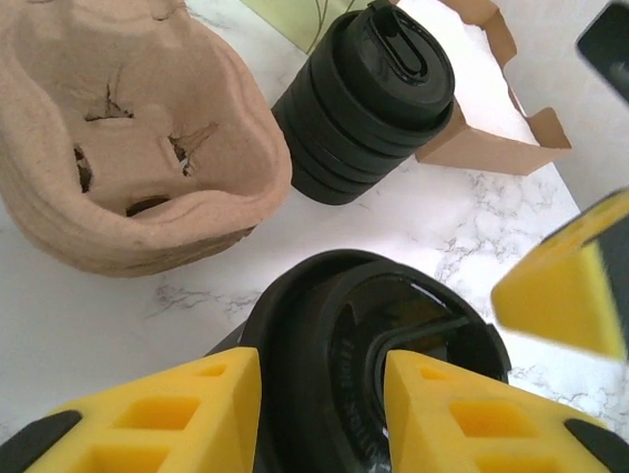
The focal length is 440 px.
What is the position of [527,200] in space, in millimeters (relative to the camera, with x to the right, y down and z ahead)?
(241, -41, 487)

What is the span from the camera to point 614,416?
40.9 cm

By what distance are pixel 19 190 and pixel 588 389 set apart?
46.6 cm

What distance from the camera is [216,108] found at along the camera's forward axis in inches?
7.77

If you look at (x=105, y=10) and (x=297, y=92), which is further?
(x=297, y=92)

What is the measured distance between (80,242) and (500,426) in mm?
130

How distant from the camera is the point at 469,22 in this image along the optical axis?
53.0cm

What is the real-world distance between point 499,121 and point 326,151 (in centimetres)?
29.2

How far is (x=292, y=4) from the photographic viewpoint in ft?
1.077

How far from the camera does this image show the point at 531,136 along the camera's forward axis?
498 mm

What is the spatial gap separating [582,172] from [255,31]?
51.9 centimetres

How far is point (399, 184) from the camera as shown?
0.360 metres

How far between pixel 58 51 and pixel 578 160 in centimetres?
66.0

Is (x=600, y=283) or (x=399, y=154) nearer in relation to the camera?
(x=600, y=283)

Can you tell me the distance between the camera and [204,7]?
31.2cm

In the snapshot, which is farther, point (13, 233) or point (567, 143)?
point (567, 143)

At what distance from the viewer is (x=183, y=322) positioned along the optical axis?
0.700ft

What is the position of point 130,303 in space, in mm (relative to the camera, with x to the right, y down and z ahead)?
(-86, 31, 203)

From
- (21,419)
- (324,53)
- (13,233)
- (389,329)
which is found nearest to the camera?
(389,329)

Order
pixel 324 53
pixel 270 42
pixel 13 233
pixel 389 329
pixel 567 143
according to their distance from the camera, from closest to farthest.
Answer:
pixel 389 329, pixel 13 233, pixel 324 53, pixel 270 42, pixel 567 143

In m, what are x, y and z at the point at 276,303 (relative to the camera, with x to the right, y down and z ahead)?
(-0.010, 0.018, 0.117)

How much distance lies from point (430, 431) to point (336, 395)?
0.040 metres

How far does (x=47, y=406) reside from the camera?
170mm
